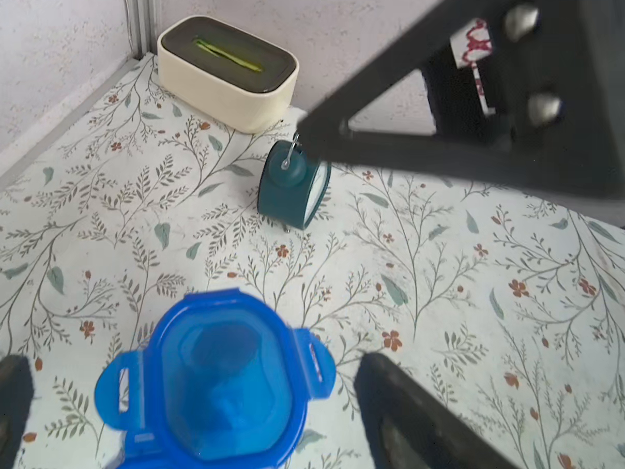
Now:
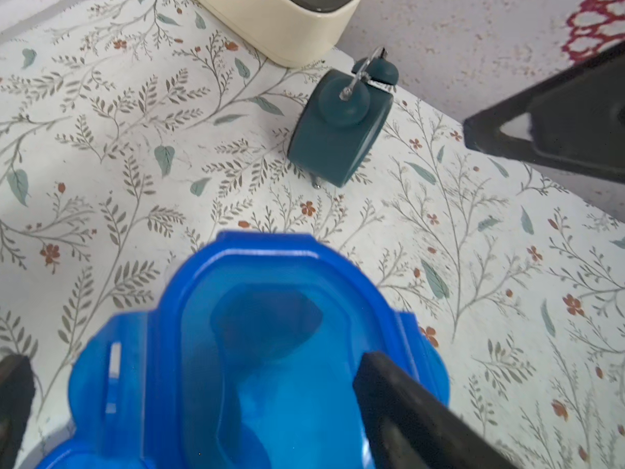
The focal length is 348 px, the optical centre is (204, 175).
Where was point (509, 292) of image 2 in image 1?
[460, 288]
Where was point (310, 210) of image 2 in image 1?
[284, 252]
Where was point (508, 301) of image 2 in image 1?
[460, 295]
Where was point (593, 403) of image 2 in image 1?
[541, 370]
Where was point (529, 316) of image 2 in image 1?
[479, 305]
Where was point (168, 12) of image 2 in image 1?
[150, 109]
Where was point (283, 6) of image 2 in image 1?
[236, 93]
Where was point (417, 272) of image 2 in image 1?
[379, 286]
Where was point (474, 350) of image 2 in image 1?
[433, 343]
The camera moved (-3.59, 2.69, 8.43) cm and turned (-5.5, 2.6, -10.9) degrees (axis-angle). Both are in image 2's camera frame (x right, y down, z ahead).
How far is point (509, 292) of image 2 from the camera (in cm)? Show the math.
Match in image 1: (460, 288)
Lens distortion: small, but non-square pixels can throw off triangulation
Depth by eye: about 29.9 cm
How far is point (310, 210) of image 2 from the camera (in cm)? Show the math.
Match in image 1: (284, 252)
Lens distortion: small
With the camera's turn undone = (284, 252) rotated by (5.5, -2.6, 10.9) degrees = (254, 229)
Disparity in x = 254 - 310 = -56 px
Pixels from centre = 254 - 204 = 50 px
Depth = (focal length * move right - pixels from centre * move ahead) / disparity = (348 * (-3.59) - 50 * 8.43) / (-56) = (-1249.32 - 421.5) / (-56) = -1670.82 / (-56) = 29.8 cm
